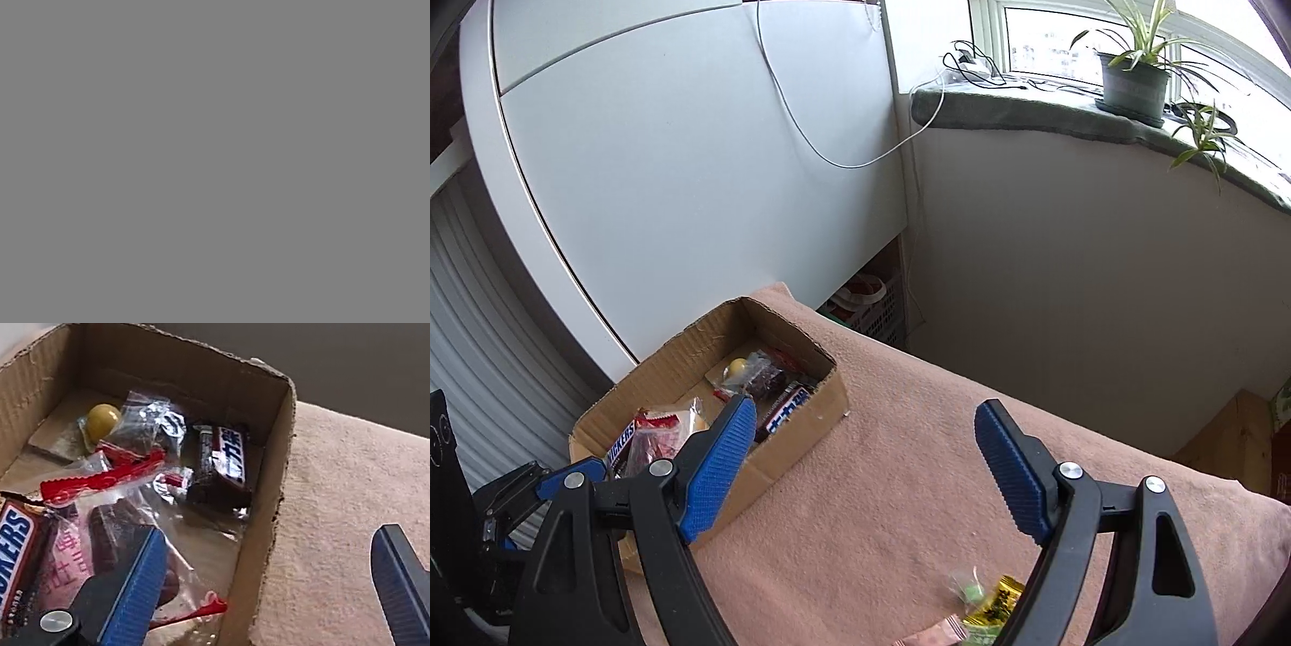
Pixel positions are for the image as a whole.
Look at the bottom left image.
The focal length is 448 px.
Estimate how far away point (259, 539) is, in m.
0.212
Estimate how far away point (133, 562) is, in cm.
9.6
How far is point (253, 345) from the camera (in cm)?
83.3
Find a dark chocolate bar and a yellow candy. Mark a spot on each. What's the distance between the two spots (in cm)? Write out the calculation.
Dark chocolate bar: at (223, 462), depth ~ 26.9 cm
Yellow candy: at (103, 416), depth ~ 27.2 cm
Gap in the image plane ~ 8.3 cm
Depth gap = 27.2 - 26.9 = 0.3 cm
Distance = sqrt(gap in the image plane**2 + depth gap**2) = sqrt(8.3**2 + 0.3**2) = 8.3 cm
